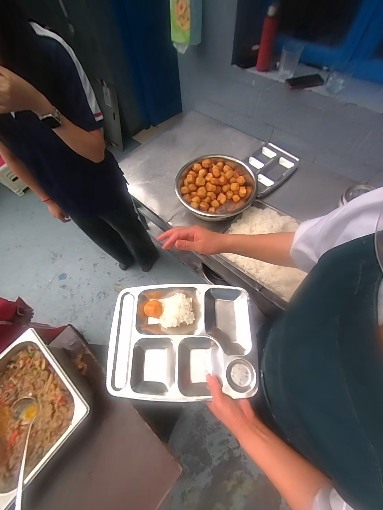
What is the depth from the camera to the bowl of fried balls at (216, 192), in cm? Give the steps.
Edges: (174, 186), (257, 186)
Physical size across the line of sight ≈ 41.7 cm
Apparent size = 257 - 174 = 83 px
Focal length ≈ 190 px
Distance = focal length · physical size / apparent size = 190 · 41.7 / 83 = 95.5 cm
